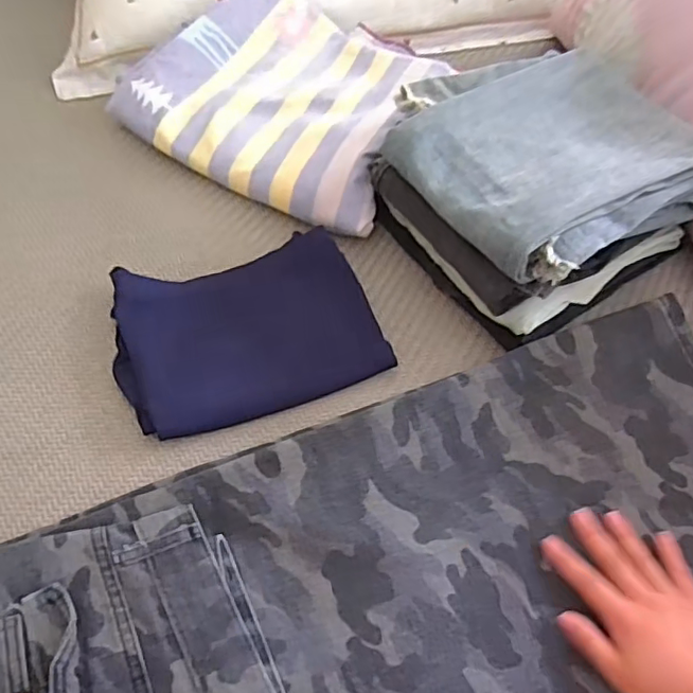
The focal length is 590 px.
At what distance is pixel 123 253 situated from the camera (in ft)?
2.114

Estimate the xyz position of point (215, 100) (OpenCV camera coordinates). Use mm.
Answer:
(-145, -274, 691)

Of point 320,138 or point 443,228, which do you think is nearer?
point 443,228

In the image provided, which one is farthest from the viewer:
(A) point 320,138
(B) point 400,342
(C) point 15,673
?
(A) point 320,138

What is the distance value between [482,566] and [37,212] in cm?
59.1

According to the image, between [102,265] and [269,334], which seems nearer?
[269,334]

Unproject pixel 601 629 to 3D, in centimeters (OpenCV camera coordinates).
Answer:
(19.1, 21.2, 42.1)

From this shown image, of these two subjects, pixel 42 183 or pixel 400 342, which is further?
pixel 42 183

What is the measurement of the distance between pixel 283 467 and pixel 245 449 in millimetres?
46

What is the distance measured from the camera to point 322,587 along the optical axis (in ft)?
1.507

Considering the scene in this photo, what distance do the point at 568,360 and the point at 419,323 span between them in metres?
0.150

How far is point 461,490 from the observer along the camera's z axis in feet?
1.658

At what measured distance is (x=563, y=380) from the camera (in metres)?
0.561

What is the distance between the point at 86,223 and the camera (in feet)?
2.189

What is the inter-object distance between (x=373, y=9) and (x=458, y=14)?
0.117m

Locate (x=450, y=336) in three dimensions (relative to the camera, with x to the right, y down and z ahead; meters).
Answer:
(0.106, -0.009, 0.595)

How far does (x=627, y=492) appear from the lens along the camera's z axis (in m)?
0.496

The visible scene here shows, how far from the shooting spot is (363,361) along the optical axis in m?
0.558

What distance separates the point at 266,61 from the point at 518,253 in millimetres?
430

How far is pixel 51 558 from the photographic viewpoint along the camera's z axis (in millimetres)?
447

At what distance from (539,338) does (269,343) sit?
25.3 cm

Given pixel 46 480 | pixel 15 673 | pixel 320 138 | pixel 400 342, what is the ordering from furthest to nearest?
pixel 320 138 > pixel 400 342 > pixel 46 480 > pixel 15 673

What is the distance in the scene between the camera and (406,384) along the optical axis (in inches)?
22.05
